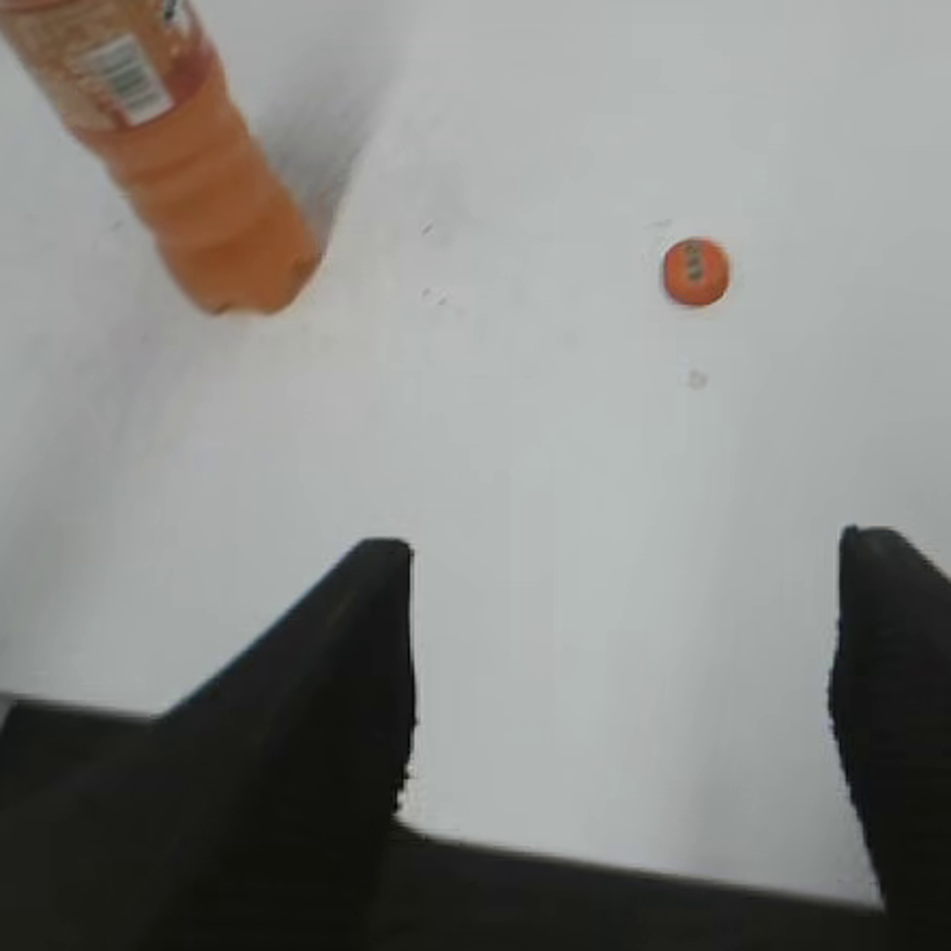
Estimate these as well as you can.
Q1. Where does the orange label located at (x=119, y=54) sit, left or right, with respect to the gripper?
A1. left

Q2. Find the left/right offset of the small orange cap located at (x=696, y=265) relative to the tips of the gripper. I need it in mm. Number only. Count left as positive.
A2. -37

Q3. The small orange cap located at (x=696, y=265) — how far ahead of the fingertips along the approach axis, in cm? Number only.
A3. 34.0

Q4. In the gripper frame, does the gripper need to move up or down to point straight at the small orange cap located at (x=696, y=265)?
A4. down

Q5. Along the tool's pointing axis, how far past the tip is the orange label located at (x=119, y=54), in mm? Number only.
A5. 278

